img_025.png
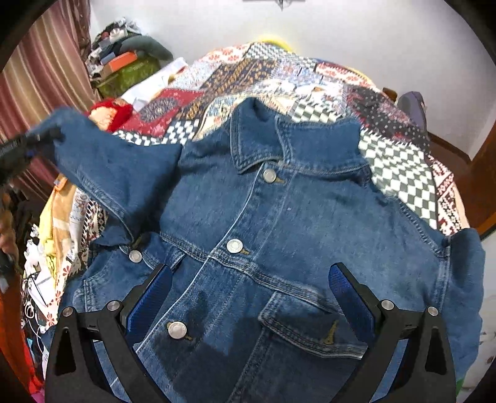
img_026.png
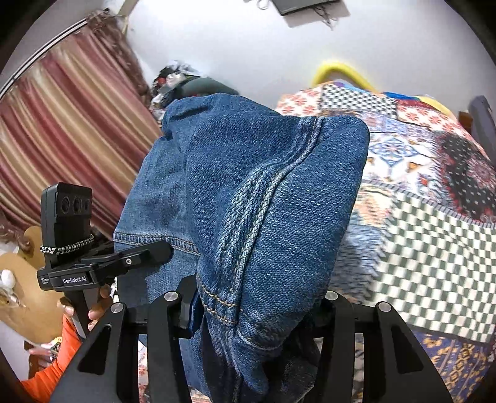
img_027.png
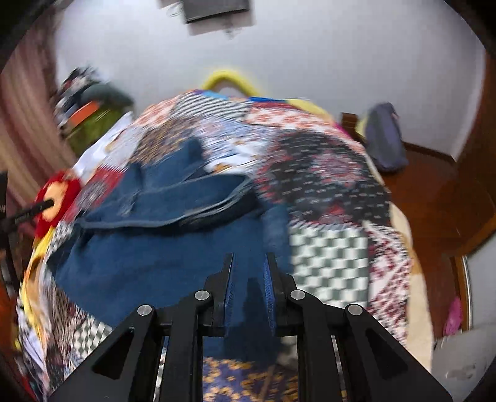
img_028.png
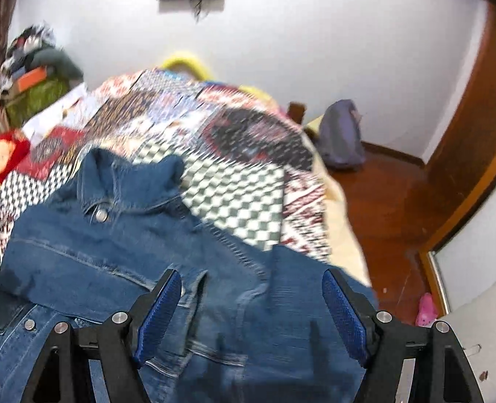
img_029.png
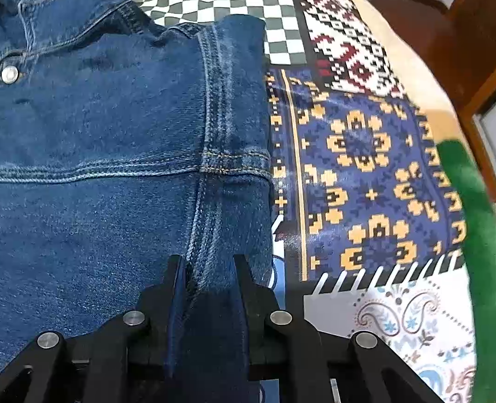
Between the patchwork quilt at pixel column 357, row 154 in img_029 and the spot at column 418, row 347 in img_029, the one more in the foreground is the spot at column 418, row 347 in img_029.
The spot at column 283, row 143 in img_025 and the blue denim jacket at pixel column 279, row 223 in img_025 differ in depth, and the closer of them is the blue denim jacket at pixel column 279, row 223 in img_025.
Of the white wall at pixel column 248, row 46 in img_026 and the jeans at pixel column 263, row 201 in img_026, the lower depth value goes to the jeans.
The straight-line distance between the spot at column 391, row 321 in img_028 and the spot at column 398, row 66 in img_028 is 1762 mm.
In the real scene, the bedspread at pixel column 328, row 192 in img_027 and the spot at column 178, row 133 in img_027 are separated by 393 mm, point to point.
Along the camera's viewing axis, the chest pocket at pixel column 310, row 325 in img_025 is 136 mm out.
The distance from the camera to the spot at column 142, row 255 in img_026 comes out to 140 mm.
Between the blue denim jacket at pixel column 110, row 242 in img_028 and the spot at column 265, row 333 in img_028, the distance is 235 mm.
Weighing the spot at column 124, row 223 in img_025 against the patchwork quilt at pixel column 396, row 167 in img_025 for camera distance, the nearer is the spot at column 124, row 223 in img_025.
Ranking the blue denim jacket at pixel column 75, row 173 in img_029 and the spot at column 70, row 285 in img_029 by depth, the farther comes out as the blue denim jacket at pixel column 75, row 173 in img_029.
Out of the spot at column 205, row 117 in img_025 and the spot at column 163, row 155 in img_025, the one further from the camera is the spot at column 205, row 117 in img_025.
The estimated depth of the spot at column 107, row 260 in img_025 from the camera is 202 mm.
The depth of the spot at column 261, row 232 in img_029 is 133 mm.
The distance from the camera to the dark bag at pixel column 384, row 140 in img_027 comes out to 946 mm.
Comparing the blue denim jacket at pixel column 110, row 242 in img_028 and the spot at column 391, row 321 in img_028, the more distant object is the blue denim jacket at pixel column 110, row 242 in img_028.
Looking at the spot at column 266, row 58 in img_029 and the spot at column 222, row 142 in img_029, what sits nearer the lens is the spot at column 222, row 142 in img_029.
